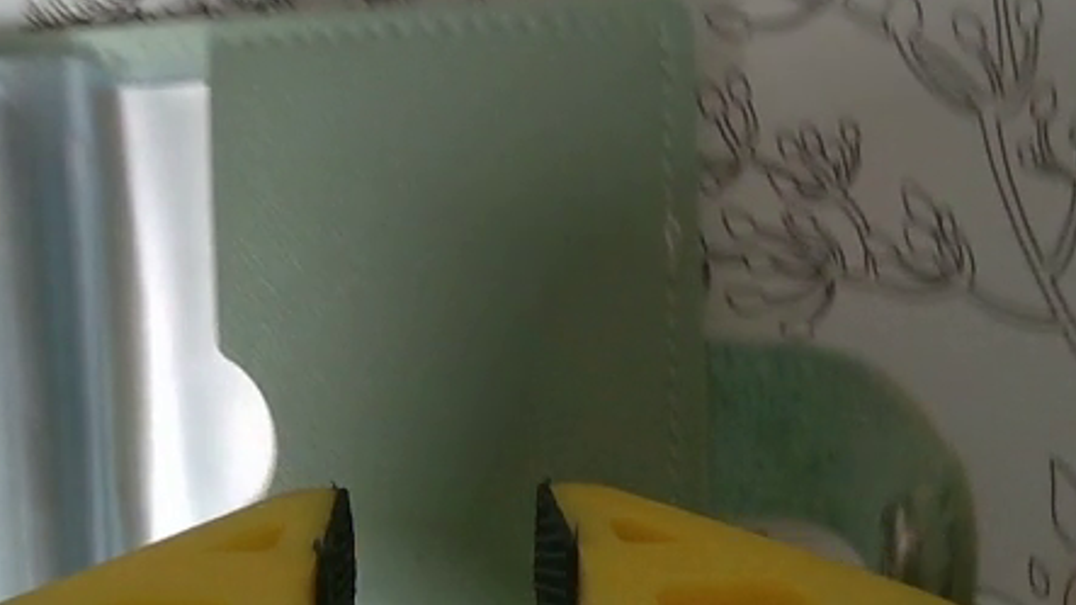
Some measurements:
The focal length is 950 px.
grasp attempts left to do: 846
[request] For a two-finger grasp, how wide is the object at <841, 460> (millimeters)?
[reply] In reality, the object at <841, 460> is 20 mm wide.
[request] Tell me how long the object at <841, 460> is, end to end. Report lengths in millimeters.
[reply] End to end, the object at <841, 460> spans about 32 mm.
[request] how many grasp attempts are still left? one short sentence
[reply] There are 846 grasp attempts left.
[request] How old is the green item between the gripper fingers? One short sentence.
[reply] I can't tell its age from the photo.
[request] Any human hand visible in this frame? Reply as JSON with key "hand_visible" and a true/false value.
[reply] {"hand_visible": false}
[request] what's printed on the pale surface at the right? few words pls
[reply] dark outlined plant sprigs
